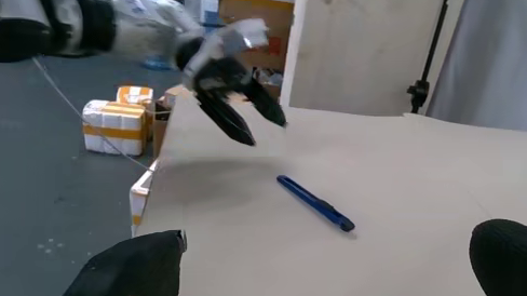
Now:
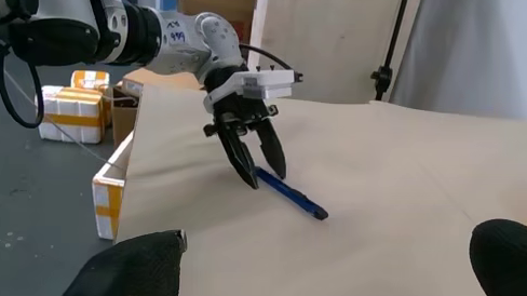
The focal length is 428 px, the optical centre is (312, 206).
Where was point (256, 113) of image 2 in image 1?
moved
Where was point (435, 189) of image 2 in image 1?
[471, 204]
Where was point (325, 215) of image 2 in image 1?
[351, 227]
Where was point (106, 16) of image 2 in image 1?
moved
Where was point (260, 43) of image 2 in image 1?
[296, 57]
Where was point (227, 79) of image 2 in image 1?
moved
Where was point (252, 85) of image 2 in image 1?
moved
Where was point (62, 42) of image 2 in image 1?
moved
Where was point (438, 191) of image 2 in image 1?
[475, 206]
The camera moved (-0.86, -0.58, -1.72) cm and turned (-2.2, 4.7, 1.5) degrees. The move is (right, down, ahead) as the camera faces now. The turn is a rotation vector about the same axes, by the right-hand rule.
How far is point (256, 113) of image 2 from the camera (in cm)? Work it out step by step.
Match in image 1: it moved, so can't triangulate
Depth by eye ~ 45.8 cm
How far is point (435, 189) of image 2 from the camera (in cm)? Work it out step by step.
Match in image 1: (471, 204)
Lens distortion: small
With the camera's turn undone = (471, 204) rotated by (2.2, -4.7, -1.5) degrees = (432, 184)
Parallax in y = 184 - 189 = -5 px, too small to triangulate
Depth by eye ~ 55.8 cm
